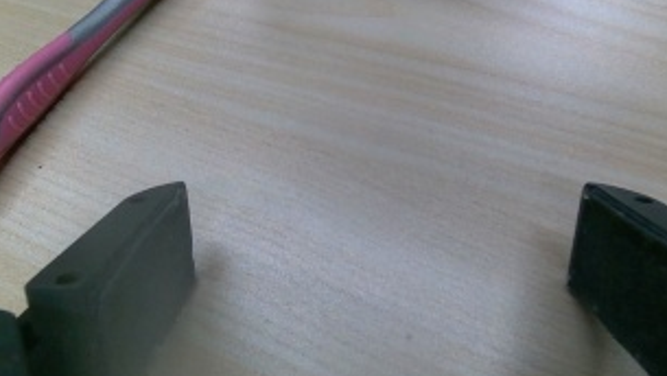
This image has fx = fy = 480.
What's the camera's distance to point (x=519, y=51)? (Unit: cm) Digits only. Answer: 13.2
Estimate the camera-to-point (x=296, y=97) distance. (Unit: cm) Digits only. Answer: 12.5
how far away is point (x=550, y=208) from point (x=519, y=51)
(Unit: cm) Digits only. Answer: 4.9
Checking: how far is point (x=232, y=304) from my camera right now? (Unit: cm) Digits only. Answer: 10.0
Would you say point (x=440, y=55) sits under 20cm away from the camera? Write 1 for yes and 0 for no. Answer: 1
